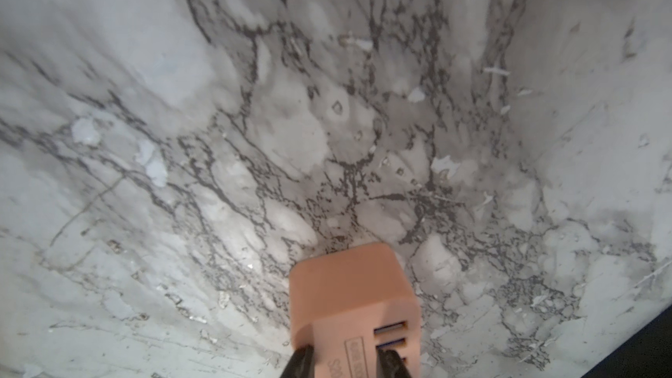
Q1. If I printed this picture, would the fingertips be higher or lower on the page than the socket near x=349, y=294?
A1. The fingertips are lower in the picture.

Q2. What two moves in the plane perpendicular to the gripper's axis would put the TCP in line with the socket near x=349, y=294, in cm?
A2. Go 0.2 cm to the right and 2.0 cm up.

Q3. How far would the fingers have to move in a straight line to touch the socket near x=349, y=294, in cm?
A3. 2.3 cm in a straight line.

